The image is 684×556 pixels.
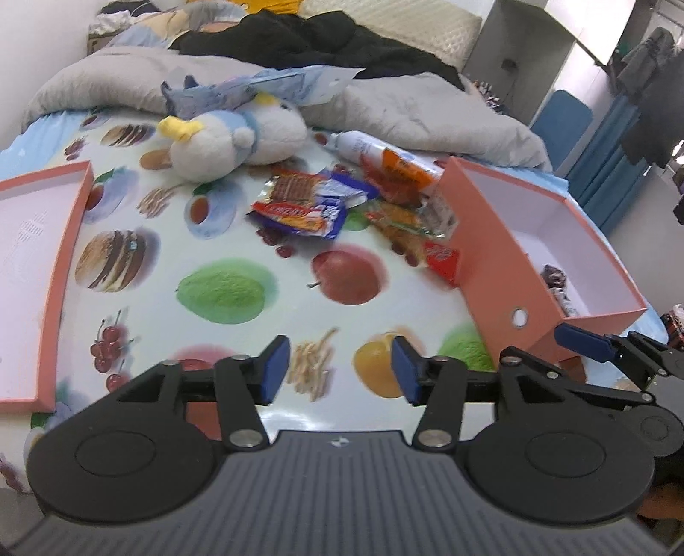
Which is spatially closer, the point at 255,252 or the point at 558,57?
the point at 255,252

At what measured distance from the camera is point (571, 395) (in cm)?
6.6

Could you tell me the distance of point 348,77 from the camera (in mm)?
490

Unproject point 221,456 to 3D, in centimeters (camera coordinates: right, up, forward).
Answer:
(-2.5, -3.8, 5.4)

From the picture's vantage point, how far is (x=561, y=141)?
1.531 m

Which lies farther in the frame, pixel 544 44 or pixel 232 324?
pixel 544 44

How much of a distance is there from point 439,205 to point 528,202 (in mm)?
232

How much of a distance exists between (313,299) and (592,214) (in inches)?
103.19

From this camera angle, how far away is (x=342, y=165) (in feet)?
1.864

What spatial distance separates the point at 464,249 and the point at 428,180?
138mm

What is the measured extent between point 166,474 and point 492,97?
2.538 metres

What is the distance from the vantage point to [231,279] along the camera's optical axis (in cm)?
33.4

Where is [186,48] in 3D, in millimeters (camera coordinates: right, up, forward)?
(-433, 614, 657)

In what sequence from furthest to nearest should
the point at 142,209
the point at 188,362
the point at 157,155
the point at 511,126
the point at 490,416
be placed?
the point at 511,126, the point at 157,155, the point at 142,209, the point at 490,416, the point at 188,362

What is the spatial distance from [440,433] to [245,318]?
272mm

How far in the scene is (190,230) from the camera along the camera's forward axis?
363 mm

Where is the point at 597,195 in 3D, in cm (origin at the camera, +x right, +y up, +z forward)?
(200.3, 57.1, 187.1)

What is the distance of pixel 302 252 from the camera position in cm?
39.4

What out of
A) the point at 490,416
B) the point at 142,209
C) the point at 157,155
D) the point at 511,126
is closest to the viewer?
the point at 490,416

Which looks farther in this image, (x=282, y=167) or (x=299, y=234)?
(x=282, y=167)

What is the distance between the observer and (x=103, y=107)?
50.3cm

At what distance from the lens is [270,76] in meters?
0.406

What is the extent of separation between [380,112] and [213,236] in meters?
0.471
